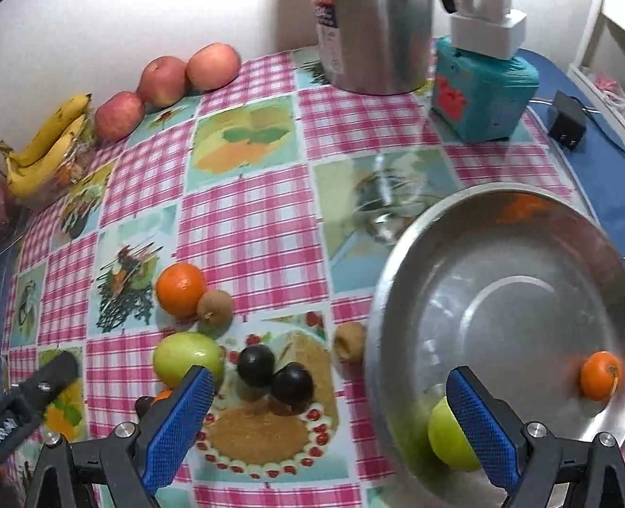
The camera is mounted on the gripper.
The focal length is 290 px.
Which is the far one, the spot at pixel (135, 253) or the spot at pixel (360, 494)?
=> The spot at pixel (135, 253).
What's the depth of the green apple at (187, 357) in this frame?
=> 16 cm.
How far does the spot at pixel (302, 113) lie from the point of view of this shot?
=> 28 cm.
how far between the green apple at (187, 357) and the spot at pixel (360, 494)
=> 14 cm.
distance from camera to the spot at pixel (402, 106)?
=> 27 cm.
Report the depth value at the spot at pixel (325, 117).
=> 27 cm.
